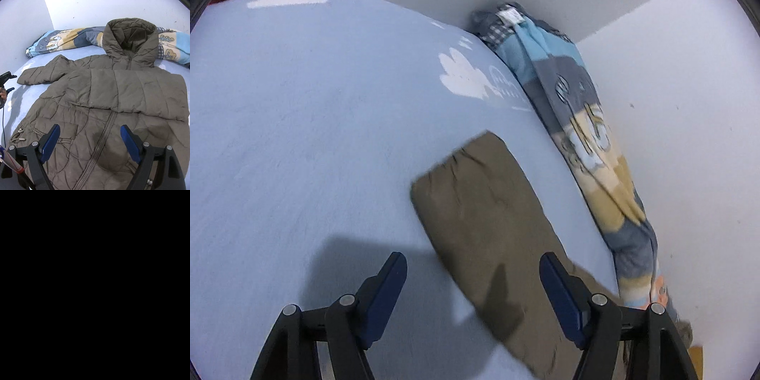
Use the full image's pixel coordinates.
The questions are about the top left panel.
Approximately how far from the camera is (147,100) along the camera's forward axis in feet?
0.624

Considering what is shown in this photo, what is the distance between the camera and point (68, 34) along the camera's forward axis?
23.31 inches

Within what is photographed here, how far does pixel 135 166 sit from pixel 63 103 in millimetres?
246

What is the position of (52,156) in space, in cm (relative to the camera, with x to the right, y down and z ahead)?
(-10.3, 15.0, 16.2)

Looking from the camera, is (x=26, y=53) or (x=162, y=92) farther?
(x=26, y=53)

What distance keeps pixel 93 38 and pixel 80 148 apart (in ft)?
1.964

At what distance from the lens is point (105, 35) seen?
13.70 inches

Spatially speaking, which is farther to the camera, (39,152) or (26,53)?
(26,53)

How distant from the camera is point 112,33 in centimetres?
32.5

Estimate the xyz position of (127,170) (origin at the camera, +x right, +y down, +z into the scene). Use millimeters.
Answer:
(72, 154, 128)

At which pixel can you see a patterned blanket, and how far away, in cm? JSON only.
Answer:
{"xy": [65, 39], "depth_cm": 56.9}

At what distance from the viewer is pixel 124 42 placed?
0.366 meters

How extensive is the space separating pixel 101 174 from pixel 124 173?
5.1cm

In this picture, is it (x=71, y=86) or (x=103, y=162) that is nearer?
(x=103, y=162)

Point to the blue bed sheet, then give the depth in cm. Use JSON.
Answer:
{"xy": [30, 93], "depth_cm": 35.9}

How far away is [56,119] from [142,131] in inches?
8.82

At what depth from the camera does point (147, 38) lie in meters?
0.308

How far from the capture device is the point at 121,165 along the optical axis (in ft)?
0.454

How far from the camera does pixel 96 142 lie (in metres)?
0.177
